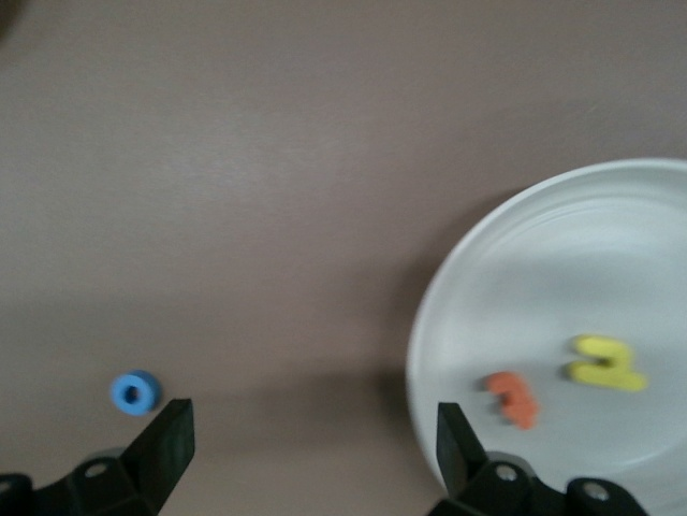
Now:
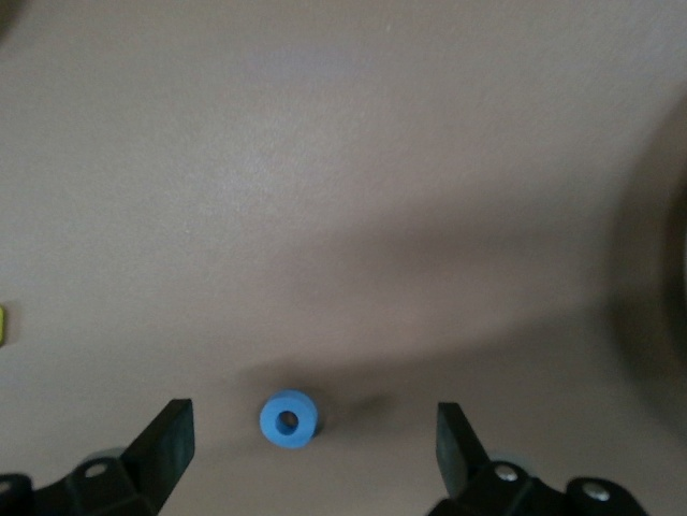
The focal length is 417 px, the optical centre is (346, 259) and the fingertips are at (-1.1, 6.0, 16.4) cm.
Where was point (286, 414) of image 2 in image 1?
[131, 388]
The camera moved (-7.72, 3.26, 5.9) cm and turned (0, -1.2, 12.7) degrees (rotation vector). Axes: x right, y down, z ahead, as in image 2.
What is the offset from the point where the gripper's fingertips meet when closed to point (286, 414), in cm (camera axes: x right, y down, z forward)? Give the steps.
In image 1: (131, 388)
Lens distortion: small
With the camera's turn undone = (131, 388) rotated by (0, 1.2, -12.7) degrees = (175, 429)
Parallax in x = 175 - 286 = -111 px
Pixels from centre = 175 - 346 = -171 px
Depth = (focal length * move right - pixels from centre * move ahead) / parallax = (417 * (-7.72) - (-171) * 5.9) / (-111) = (-3219.24 - (-1008.9)) / (-111) = -2210.34 / (-111) = 19.9 cm
Right of the camera = (x - centre x) * depth / focal length = (286 - 346) * 19.9 / 417 = -2.9 cm
Down from the camera = (y - centre y) * depth / focal length = (414 - 259) * 19.9 / 417 = 7.4 cm
Offset = (right, down, depth) - fingertips = (-2.9, 7.4, 19.9) - (-1.1, 6.0, 16.4) = (-1.8, 1.4, 3.5) cm
Between the fingers? no
